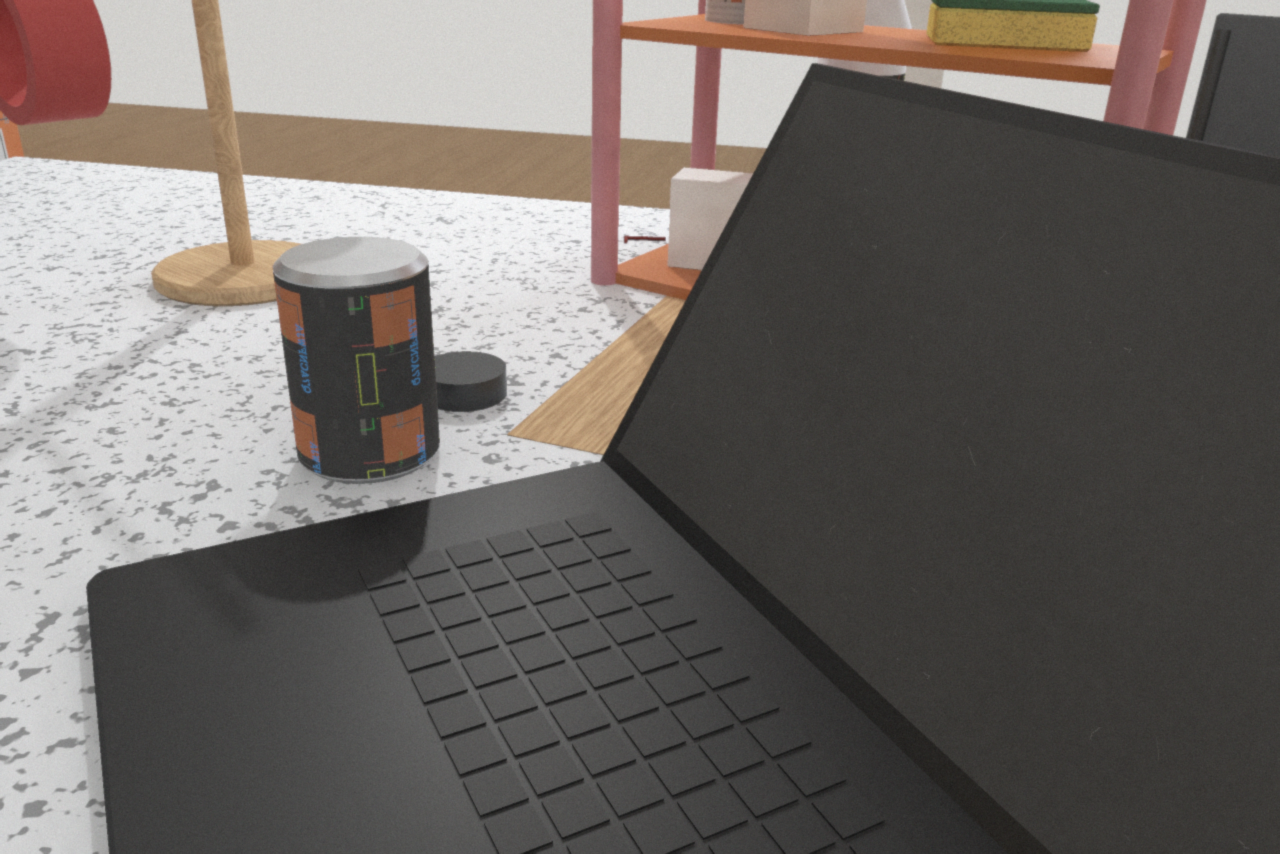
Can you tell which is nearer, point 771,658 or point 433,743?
point 433,743

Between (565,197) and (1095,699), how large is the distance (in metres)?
3.919

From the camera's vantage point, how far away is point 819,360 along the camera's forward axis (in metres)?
0.433

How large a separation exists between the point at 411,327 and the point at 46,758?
0.785 feet

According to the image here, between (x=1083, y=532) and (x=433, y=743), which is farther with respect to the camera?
(x=433, y=743)

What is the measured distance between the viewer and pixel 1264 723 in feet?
0.886

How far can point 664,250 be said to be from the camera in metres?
0.882

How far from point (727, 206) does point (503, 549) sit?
1.438 feet

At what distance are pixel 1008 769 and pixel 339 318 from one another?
1.115 ft

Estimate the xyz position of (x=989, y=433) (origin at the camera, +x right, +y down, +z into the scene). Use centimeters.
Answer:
(12.1, 0.2, 36.0)

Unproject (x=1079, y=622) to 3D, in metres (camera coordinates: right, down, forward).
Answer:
(0.134, 0.059, 0.316)

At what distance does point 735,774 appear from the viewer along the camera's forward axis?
33.8 cm

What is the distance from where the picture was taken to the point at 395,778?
332 mm

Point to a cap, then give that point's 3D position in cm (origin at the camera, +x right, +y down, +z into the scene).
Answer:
(469, 381), at (-9.9, -2.6, 60.3)

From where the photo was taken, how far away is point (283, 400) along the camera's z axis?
61.4cm

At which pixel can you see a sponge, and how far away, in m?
[1014, 24], 0.660 m

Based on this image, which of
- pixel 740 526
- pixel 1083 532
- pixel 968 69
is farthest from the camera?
pixel 968 69

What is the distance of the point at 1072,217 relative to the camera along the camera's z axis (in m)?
0.360

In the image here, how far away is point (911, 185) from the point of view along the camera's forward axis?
0.423 m
